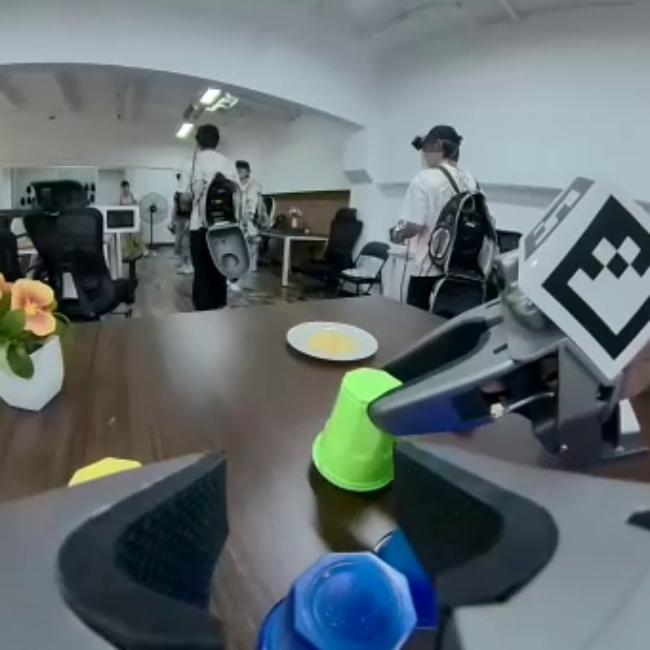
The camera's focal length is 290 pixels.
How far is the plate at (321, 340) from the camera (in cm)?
50.1
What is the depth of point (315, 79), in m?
2.436
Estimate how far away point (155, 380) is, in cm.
33.3
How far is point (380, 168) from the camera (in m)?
2.976
